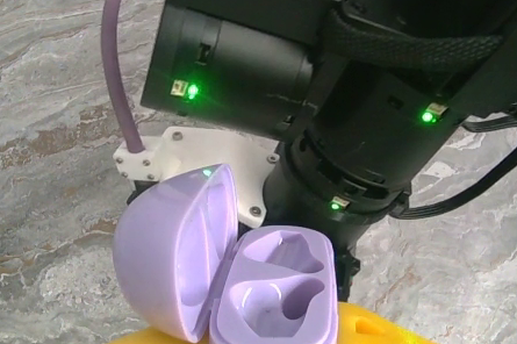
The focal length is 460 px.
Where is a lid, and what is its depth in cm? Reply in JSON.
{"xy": [177, 233], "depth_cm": 6.7}
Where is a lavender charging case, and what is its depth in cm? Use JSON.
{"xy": [259, 291], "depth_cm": 8.0}
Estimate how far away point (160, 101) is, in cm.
15.4
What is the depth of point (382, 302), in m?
0.351
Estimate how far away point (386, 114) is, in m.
0.164
